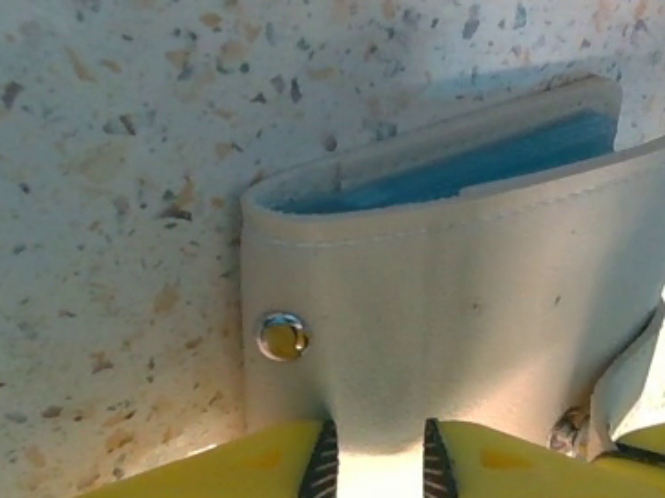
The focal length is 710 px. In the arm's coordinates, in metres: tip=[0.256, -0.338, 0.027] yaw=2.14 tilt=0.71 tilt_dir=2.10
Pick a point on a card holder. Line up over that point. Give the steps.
Card holder: at (489, 287)
Going straight down, the gripper lands at: (373, 449)
Gap right in the image ≈ 0.017 m
Gap up in the image ≈ 0.020 m
Image right, in the arm's axes = (cos(yaw), sin(yaw)) = (cos(2.14), sin(2.14)) = (-0.539, 0.842)
Image up, in the arm's axes = (-sin(yaw), cos(yaw)) = (-0.842, -0.539)
Move = gap right × image right + gap up × image up = 0.017 × (-0.539, 0.842) + 0.020 × (-0.842, -0.539) = (-0.026, 0.004) m
Target = tip + move = (0.256, -0.338) + (-0.026, 0.004) = (0.230, -0.334) m
Length of the move = √((-0.026)² + 0.004²) = 0.026 m
Lined up before the move (within 0.02 m)? 0.026 ≥ 0.02, so no
